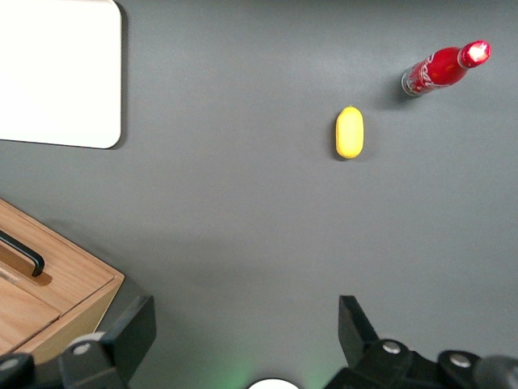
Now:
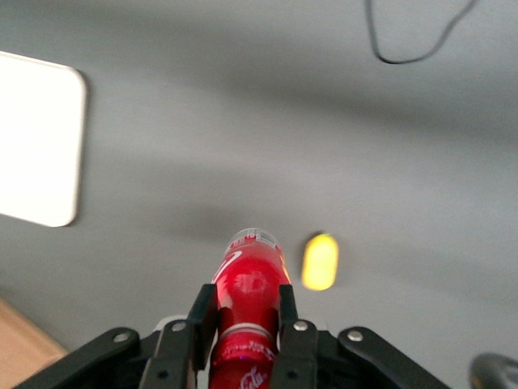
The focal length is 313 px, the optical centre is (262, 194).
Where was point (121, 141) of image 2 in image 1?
[150, 58]
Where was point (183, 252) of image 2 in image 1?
[217, 153]
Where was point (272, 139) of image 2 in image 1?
[284, 34]
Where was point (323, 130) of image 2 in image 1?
[327, 19]
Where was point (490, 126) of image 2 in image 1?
out of view
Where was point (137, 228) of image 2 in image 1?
[173, 137]
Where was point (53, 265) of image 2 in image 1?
[97, 189]
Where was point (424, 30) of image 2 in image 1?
out of view
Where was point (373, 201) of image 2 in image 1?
[379, 75]
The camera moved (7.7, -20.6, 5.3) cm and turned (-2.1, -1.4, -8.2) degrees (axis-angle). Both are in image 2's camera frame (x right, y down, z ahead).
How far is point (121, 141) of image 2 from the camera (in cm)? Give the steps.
Same point in image 1: (150, 58)
Lens distortion: small
Without the rotation = (150, 58) rotated by (2.1, 1.4, 8.2) degrees = (178, 31)
Disparity in y = 31 − 141 = -110 px
Pixels from centre = 31 − 194 = -163 px
Depth = (focal length × move down − pixels from centre × move ahead) ÷ disparity = (313 × (-20.6) − (-163) × 5.3) ÷ (-110) = (-6447.8 − (-863.9)) ÷ (-110) = -5583.9 ÷ (-110) = 50.8 cm
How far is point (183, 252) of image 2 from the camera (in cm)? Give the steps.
Same point in image 1: (217, 153)
Lens distortion: small
Without the rotation = (217, 153) rotated by (2.1, 1.4, 8.2) degrees = (232, 136)
Disparity in y = 136 − 252 = -116 px
Pixels from centre = 136 − 194 = -58 px
Depth = (focal length × move down − pixels from centre × move ahead) ÷ disparity = (313 × (-20.6) − (-58) × 5.3) ÷ (-116) = (-6447.8 − (-307.4)) ÷ (-116) = -6140.4 ÷ (-116) = 52.9 cm
